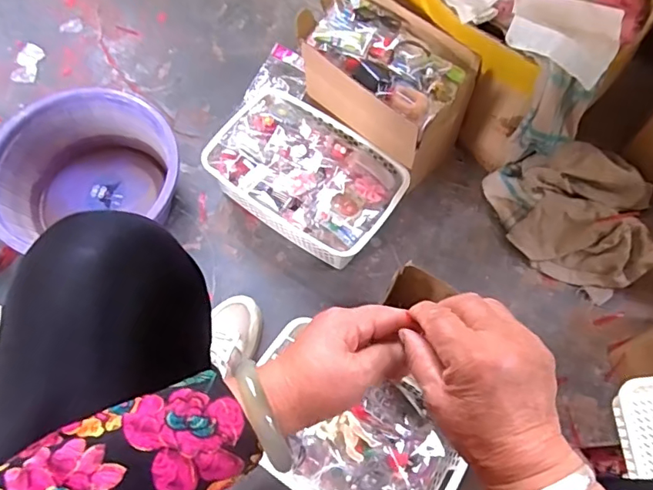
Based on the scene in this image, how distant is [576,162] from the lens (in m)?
0.825

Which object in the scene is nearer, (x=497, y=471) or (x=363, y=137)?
(x=497, y=471)

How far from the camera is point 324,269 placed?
2.804 ft

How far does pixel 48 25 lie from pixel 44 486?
102.0 cm

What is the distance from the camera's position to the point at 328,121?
85.7 cm

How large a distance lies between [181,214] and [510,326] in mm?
693

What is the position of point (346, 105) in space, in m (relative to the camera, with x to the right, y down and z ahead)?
(0.033, -0.221, 0.824)

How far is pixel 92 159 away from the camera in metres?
0.898

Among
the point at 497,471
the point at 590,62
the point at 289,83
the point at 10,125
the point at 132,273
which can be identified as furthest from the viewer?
the point at 289,83

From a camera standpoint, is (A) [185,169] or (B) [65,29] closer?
(A) [185,169]

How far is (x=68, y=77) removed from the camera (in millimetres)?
997

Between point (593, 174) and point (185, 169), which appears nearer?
point (593, 174)

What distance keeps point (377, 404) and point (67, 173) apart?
0.648m

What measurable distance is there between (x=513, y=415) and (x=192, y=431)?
0.605 feet

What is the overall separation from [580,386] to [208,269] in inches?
24.79

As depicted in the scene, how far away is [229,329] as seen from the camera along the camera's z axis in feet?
2.444

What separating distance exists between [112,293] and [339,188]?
49.3 cm

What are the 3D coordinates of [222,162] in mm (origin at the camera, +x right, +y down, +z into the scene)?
(-161, -128, 808)

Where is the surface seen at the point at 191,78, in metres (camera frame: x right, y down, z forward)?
(-0.261, -0.321, 1.011)

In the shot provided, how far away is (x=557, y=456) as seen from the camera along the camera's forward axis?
285 mm

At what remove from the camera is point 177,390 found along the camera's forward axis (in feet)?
1.050

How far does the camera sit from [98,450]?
0.285m

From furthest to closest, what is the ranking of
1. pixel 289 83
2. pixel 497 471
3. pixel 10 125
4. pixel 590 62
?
pixel 289 83, pixel 10 125, pixel 590 62, pixel 497 471
